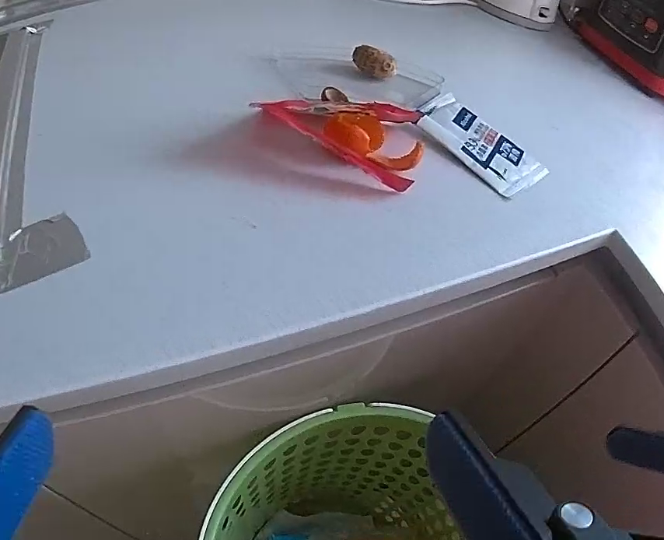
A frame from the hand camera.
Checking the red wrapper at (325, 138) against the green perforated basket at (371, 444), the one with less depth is the red wrapper.
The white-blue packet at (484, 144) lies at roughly thirty-seven centimetres from the camera.
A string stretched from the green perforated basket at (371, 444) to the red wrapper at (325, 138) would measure twenty-eight centimetres.
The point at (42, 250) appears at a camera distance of twenty-five centimetres.
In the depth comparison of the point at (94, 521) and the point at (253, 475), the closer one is the point at (253, 475).
